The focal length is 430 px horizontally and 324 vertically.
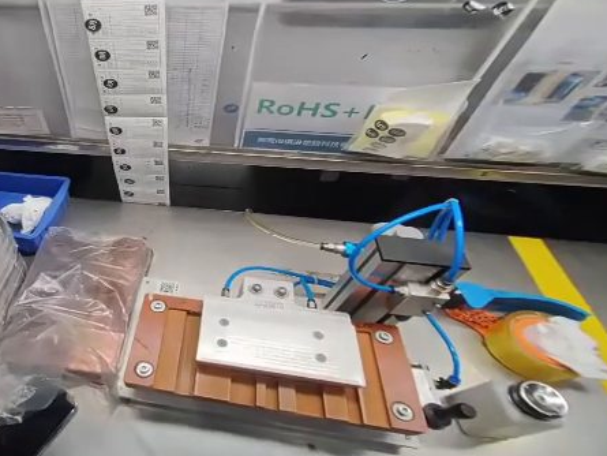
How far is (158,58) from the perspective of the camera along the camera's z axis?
0.46 meters

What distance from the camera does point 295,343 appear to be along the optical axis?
53.3 centimetres

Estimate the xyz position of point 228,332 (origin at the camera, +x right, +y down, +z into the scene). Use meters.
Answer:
(-0.084, 0.155, 0.519)

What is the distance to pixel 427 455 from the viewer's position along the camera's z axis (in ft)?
2.05

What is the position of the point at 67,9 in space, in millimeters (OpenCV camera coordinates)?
(-249, -328, 395)

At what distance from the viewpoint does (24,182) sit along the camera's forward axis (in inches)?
26.34

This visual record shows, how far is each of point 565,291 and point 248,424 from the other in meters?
0.54

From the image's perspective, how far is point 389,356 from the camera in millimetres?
582

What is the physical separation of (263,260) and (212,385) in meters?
0.31

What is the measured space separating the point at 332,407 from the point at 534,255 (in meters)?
0.52

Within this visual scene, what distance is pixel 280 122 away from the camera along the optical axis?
0.60m

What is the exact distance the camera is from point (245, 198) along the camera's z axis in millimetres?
1793

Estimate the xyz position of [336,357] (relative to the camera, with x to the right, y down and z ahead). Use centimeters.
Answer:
(2.6, 17.7, 53.3)

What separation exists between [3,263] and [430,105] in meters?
0.60

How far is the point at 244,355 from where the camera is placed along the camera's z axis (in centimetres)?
50.6

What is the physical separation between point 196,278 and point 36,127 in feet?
1.32

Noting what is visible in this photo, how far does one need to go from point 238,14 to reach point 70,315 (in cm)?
53.8

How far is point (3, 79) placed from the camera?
0.47 meters
